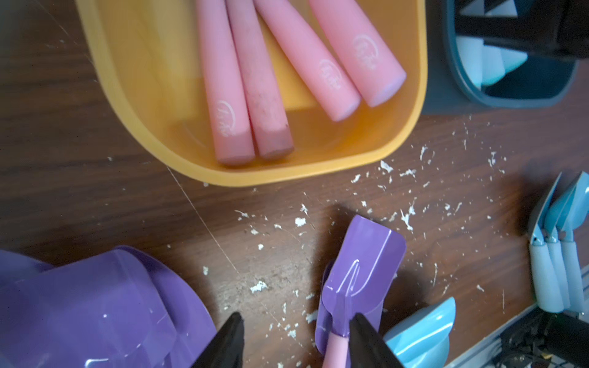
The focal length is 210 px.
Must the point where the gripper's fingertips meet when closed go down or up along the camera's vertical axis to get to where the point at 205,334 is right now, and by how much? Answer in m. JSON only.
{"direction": "down", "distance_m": 0.047}

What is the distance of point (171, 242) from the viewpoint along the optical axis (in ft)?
0.490

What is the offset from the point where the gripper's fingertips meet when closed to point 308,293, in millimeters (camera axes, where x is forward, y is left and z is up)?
(94, -13, -37)

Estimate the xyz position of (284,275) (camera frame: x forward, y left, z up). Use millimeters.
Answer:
(180, 8, -68)

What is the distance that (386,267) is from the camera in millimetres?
196

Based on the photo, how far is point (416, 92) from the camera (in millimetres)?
129

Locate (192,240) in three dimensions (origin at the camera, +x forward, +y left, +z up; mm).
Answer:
(154, 76, -34)

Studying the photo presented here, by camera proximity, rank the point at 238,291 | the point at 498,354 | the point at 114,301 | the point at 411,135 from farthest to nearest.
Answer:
the point at 498,354
the point at 411,135
the point at 238,291
the point at 114,301

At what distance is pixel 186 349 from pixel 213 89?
0.575 feet

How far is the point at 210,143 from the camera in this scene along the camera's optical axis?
0.490ft

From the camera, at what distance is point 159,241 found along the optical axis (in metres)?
0.147

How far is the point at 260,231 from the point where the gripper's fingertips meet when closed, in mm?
82

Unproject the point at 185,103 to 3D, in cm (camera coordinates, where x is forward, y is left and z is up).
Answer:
(14.4, 7.6, 5.8)

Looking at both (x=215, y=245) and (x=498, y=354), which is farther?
(x=498, y=354)

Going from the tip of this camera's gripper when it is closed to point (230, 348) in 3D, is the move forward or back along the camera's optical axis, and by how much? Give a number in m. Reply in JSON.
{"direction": "back", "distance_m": 0.023}

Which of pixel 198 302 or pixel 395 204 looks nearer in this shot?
pixel 198 302

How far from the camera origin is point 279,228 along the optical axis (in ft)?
0.575

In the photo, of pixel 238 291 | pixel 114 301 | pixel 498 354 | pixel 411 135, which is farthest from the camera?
pixel 498 354

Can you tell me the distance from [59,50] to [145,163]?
7.4cm

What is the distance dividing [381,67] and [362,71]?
0.038 feet

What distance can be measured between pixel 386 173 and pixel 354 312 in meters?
0.128

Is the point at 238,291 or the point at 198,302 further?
the point at 238,291

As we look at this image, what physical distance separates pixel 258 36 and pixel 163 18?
63 mm

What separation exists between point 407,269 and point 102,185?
0.280 meters

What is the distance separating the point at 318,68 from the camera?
14.9cm

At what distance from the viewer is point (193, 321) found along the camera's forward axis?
149 mm

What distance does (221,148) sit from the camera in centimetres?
13.2
